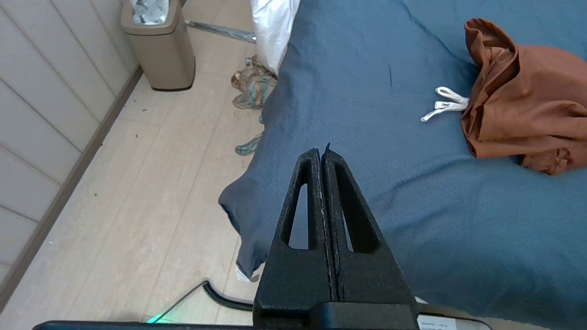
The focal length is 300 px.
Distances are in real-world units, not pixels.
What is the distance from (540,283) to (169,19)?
3.660ft

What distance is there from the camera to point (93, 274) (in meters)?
0.886

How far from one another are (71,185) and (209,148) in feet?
1.517

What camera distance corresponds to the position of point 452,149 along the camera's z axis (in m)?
0.449

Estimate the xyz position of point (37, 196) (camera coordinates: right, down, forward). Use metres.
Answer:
(-0.756, 0.077, 0.888)

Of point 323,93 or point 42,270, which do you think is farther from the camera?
point 42,270

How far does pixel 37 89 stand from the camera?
30.94 inches

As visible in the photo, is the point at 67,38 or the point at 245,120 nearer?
the point at 67,38

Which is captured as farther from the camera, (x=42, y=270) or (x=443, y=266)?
(x=42, y=270)

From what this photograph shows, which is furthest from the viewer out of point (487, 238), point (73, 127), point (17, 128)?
point (73, 127)

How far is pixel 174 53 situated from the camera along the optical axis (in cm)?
101.9

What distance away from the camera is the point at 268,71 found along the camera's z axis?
4.086 ft

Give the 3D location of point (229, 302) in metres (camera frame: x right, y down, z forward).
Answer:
(-0.179, 0.391, 0.881)

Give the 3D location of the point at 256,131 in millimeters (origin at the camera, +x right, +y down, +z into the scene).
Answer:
(-130, -149, 1132)

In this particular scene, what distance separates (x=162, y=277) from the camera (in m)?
0.895

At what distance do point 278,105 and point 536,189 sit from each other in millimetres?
419

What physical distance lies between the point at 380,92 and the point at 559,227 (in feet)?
1.057

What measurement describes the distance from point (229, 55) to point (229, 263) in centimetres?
85.1

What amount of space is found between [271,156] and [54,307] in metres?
0.861

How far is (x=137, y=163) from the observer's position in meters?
1.032

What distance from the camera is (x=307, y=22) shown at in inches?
22.37

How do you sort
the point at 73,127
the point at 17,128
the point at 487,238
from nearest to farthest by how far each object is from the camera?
the point at 487,238
the point at 17,128
the point at 73,127

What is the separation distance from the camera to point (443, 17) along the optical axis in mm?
579
